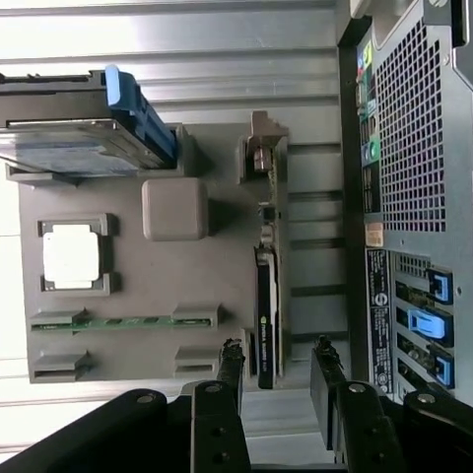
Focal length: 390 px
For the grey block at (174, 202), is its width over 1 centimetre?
yes
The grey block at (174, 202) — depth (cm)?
17.8 centimetres
